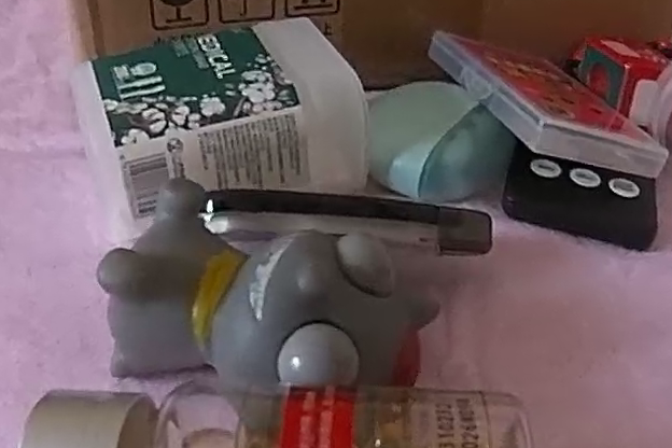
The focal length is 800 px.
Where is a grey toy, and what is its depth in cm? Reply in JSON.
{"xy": [313, 306], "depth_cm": 16.7}
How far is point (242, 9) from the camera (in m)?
0.27
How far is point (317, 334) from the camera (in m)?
0.16
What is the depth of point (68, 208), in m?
0.25
